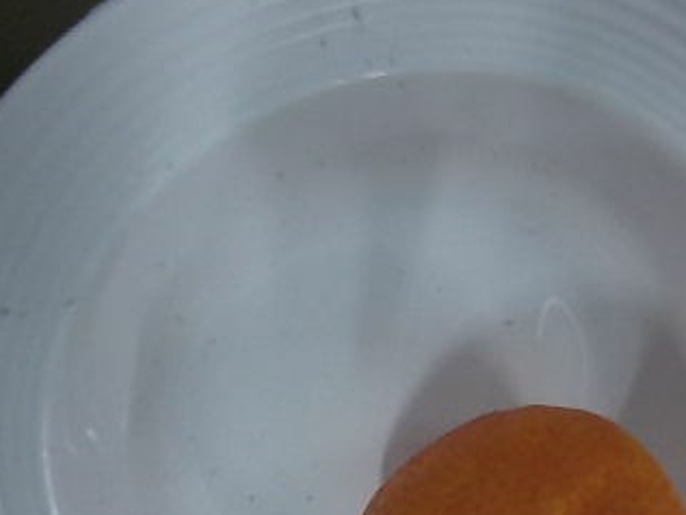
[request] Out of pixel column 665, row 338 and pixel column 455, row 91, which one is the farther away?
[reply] My answer is pixel column 665, row 338.
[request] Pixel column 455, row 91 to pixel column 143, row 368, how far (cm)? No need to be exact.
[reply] I'd say 9 centimetres.
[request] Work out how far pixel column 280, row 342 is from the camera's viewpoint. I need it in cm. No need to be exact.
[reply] It's about 22 centimetres away.
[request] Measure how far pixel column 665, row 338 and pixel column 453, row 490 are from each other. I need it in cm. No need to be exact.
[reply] I'd say 7 centimetres.
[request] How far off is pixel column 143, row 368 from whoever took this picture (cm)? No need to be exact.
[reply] About 21 centimetres.
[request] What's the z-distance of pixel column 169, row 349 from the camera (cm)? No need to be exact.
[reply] Depth: 21 centimetres.
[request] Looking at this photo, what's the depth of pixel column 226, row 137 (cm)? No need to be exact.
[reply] The camera is 19 centimetres from pixel column 226, row 137.
